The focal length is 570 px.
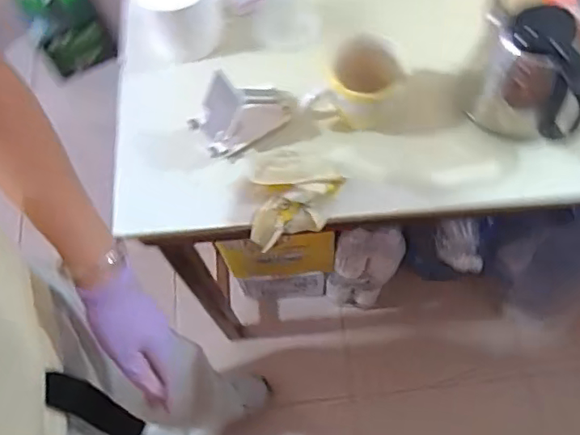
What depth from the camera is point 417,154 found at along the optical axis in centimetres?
72.4

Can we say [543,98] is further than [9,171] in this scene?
Yes

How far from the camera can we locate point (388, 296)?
1381 mm

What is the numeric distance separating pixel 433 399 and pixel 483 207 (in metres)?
0.72

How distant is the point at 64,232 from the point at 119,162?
0.32m

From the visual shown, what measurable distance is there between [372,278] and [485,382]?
0.41 metres

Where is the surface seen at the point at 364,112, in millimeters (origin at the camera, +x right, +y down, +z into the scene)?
(93, -131, 713)

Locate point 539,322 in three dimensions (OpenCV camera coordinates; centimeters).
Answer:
(58.1, 24.3, 131.3)

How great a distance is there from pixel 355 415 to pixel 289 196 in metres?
0.78

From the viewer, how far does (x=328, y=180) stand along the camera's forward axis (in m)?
0.69

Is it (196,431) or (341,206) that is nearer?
(341,206)

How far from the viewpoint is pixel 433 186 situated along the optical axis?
2.315 feet

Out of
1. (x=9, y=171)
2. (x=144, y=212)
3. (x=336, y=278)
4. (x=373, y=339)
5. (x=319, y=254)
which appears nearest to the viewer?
(x=9, y=171)

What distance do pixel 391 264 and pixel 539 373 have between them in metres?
0.52

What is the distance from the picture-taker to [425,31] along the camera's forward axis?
0.86 meters

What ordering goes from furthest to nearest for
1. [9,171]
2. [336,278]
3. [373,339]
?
[373,339] → [336,278] → [9,171]

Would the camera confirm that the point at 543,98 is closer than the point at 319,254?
Yes

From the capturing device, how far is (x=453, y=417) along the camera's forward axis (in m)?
1.25

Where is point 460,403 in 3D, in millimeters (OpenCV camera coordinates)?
(382, 417, 1267)

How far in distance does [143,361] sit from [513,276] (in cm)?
88.0

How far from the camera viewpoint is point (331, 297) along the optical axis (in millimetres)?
1402

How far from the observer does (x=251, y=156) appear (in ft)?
2.43

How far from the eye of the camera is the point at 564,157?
2.299 ft
